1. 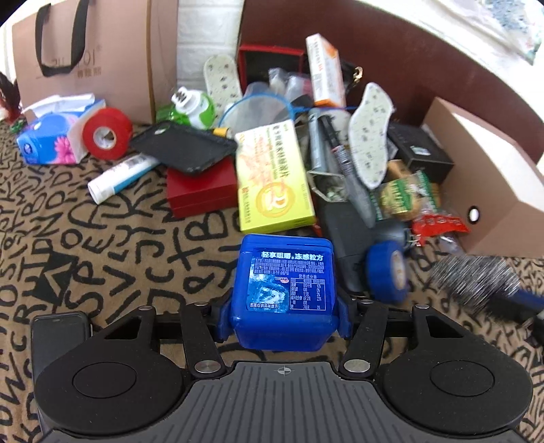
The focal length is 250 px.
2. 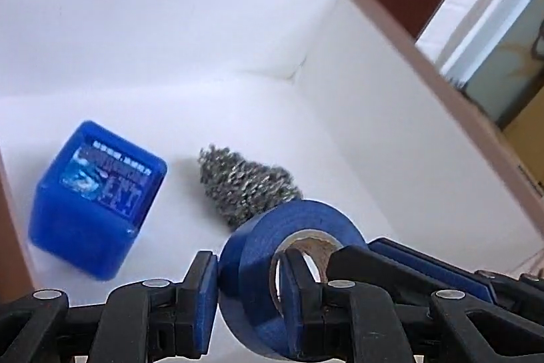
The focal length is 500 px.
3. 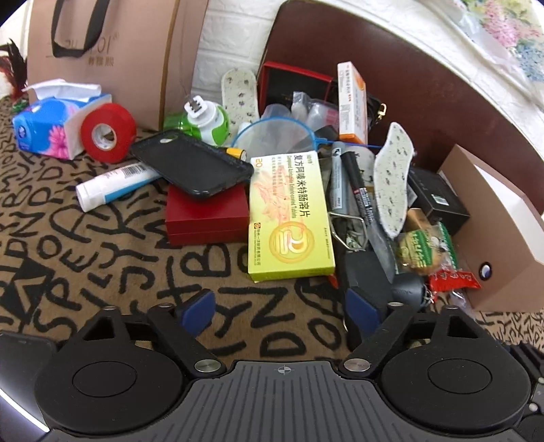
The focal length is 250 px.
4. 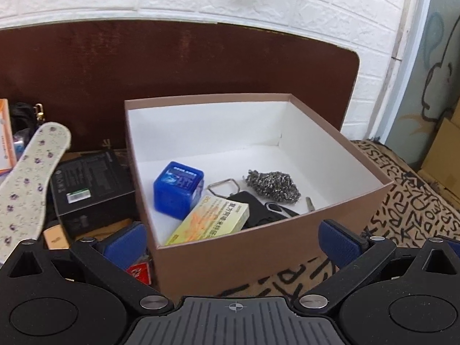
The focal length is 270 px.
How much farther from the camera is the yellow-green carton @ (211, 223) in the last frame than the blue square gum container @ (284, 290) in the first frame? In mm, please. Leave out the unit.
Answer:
198
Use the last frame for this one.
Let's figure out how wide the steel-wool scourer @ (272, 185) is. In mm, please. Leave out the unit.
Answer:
45
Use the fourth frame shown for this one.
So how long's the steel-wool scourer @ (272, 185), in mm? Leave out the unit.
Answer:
81
